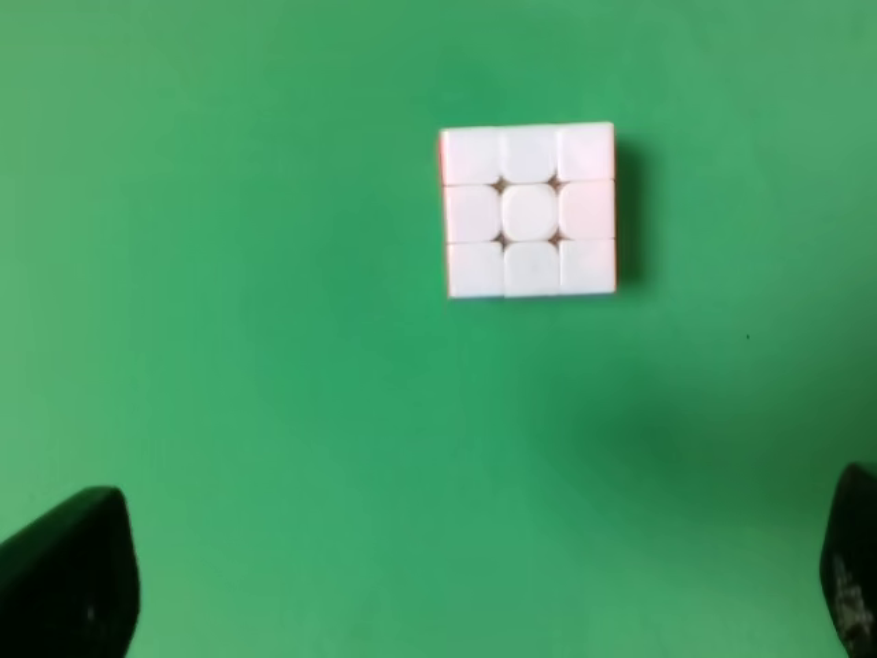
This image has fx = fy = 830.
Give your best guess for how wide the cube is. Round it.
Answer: 6 cm
